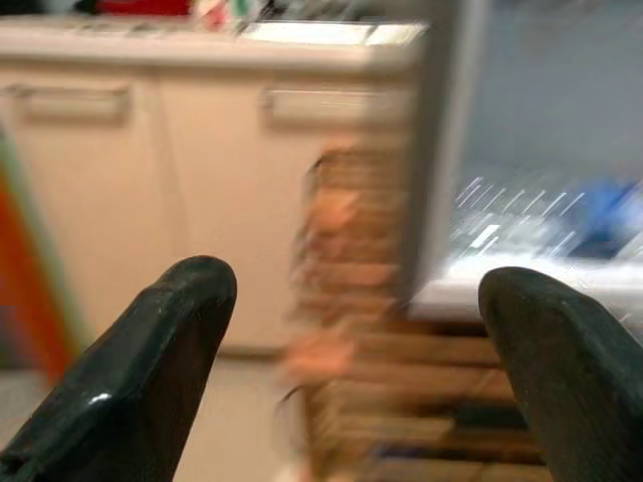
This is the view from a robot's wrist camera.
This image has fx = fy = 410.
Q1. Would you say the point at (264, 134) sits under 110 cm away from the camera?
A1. yes

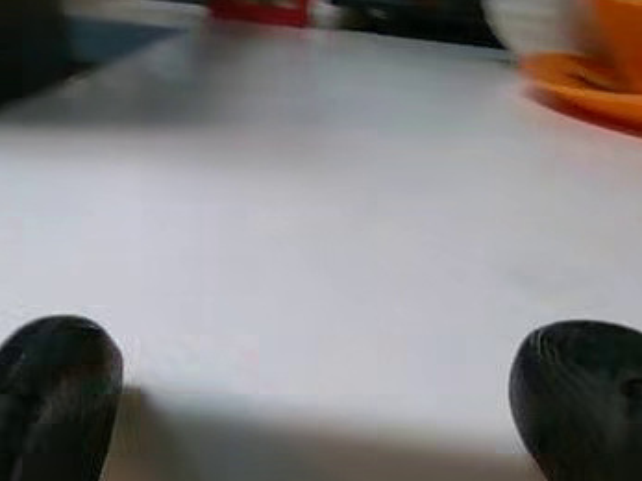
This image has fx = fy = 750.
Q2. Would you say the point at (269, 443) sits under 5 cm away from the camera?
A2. no

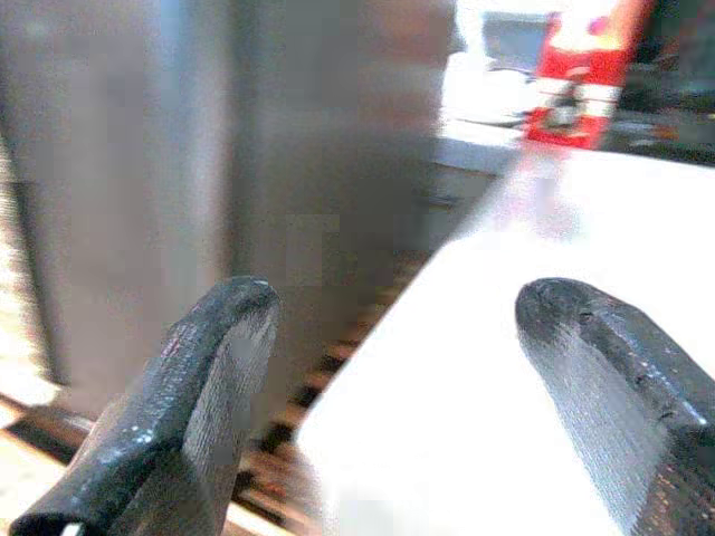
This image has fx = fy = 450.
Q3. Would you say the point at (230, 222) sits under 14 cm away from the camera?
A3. no

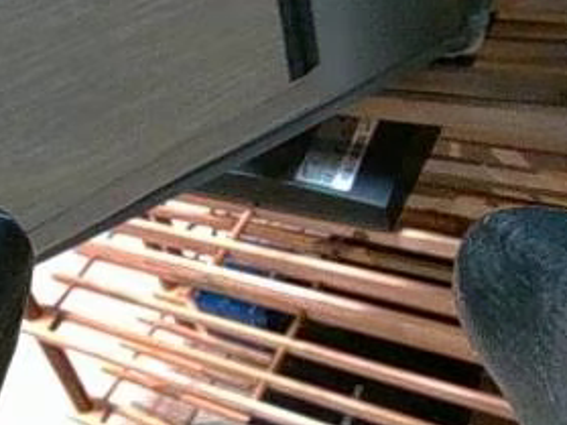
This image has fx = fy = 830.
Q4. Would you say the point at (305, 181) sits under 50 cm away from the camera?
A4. no

